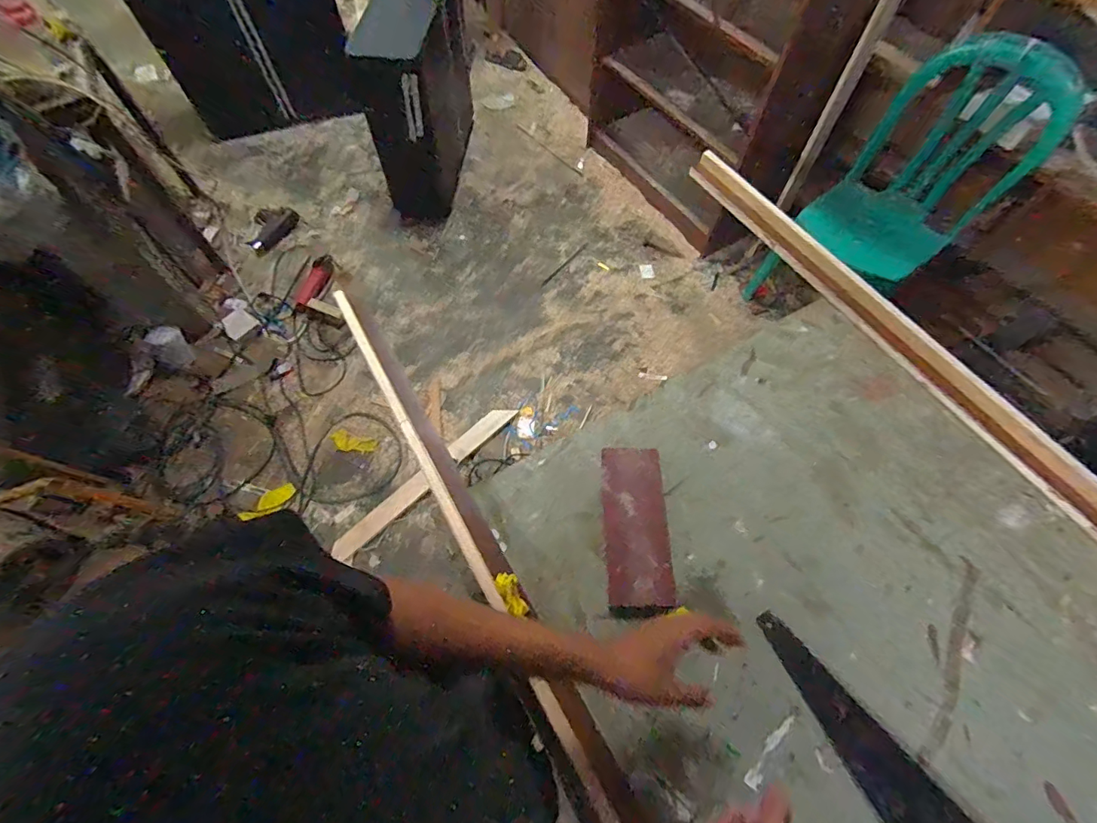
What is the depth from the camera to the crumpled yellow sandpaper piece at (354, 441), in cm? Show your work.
Edges: (329, 436), (376, 449)
Real size across the view ≈ 17.9 cm
Size in pixels = √((376 - 329)² + (449 - 436)²) = 49 px
Focal length ≈ 470 px
Distance = focal length × real size / size in pixels = 470 × 17.9 / 49 = 171.7 cm
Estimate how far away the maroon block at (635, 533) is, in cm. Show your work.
Edges: (627, 447), (644, 617)
Real size across the view ≈ 25.5 cm
Size in pixels = √((644 - 627)² + (617 - 447)²) = 171 px
Distance = focal length × real size / size in pixels = 470 × 25.5 / 171 = 70.1 cm
